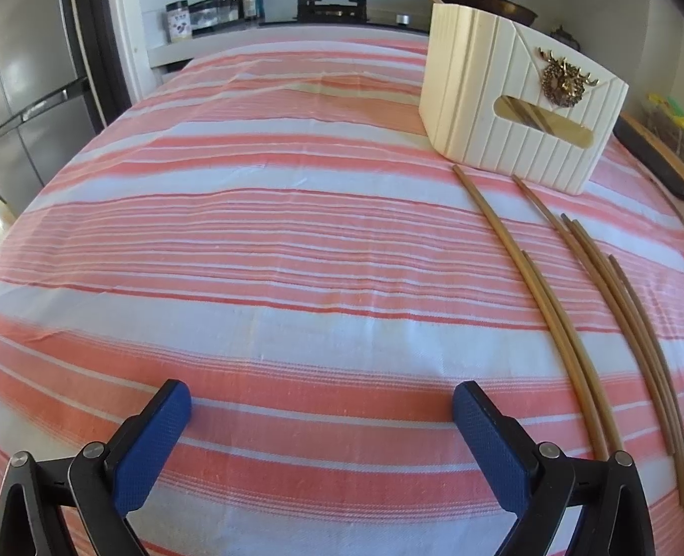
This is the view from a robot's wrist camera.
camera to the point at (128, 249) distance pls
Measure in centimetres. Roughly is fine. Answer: 15
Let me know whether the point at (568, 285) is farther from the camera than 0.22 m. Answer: No
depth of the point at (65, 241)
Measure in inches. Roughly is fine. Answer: 6
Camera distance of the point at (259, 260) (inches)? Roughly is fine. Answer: 6
